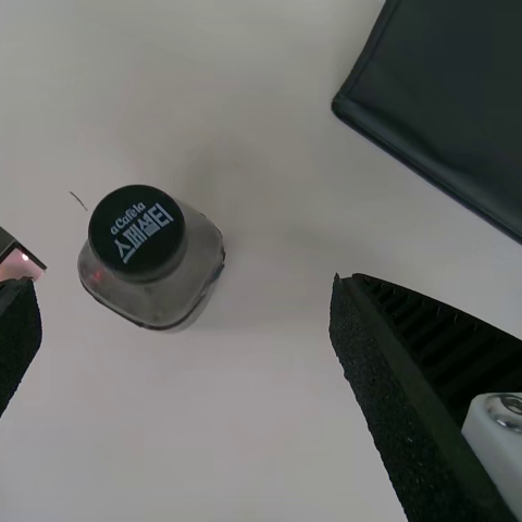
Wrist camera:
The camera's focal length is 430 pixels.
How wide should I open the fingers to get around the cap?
Roughly 0.037 metres
